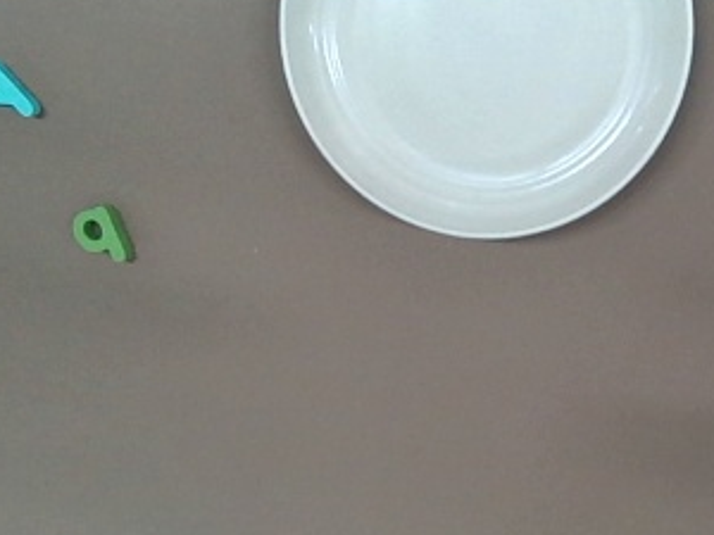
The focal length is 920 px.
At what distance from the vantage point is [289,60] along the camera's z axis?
1.521 ft

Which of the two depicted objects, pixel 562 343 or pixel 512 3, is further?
pixel 562 343

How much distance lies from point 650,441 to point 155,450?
290 millimetres

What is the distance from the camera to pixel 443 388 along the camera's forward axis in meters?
0.516

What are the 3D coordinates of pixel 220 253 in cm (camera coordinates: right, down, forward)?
(-7.3, -0.8, 52.8)

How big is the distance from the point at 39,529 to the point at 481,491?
0.279 metres

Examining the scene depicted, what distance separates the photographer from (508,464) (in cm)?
51.8

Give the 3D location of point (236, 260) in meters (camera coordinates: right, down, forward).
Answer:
(-0.064, -0.004, 0.526)

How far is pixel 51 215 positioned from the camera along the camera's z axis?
21.49 inches

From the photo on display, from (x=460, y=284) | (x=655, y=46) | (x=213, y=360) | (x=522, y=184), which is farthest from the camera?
(x=213, y=360)

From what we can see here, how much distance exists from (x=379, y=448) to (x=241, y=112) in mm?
202

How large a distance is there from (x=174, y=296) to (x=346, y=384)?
0.108 metres

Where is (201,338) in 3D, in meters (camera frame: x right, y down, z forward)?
(-0.086, 0.041, 0.544)

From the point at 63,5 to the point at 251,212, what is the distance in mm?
144

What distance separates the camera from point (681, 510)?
0.499 m

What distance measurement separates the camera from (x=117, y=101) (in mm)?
518

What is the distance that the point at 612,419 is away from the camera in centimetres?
49.6

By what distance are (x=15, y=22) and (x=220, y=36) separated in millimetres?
112

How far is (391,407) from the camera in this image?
1.729 ft

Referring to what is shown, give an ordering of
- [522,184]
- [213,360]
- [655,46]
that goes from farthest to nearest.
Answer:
[213,360] → [522,184] → [655,46]

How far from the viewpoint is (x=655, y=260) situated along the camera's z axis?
46.7 centimetres

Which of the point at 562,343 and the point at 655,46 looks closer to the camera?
the point at 655,46

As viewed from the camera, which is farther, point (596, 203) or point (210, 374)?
point (210, 374)
